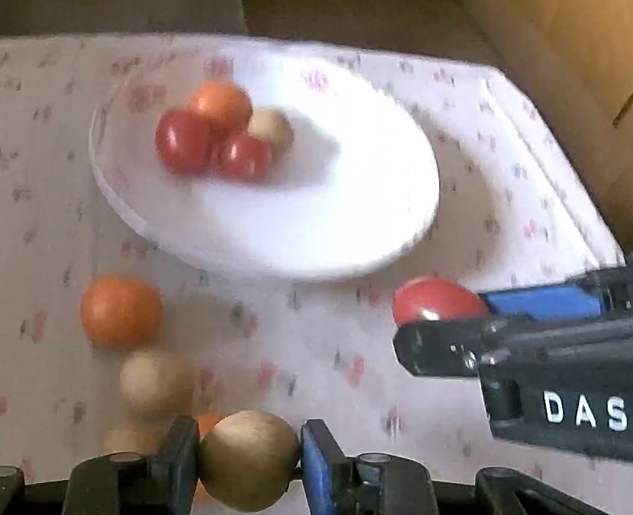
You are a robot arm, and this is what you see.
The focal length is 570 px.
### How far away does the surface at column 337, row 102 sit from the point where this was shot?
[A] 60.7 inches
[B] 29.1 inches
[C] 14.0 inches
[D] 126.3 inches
C

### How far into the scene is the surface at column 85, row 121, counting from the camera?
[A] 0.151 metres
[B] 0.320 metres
B

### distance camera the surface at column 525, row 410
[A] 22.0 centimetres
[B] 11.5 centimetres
B

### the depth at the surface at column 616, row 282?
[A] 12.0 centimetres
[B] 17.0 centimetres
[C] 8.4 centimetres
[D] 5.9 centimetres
B

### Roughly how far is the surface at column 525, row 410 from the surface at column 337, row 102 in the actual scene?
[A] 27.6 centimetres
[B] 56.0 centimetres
A

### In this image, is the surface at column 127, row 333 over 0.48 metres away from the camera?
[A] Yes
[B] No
B

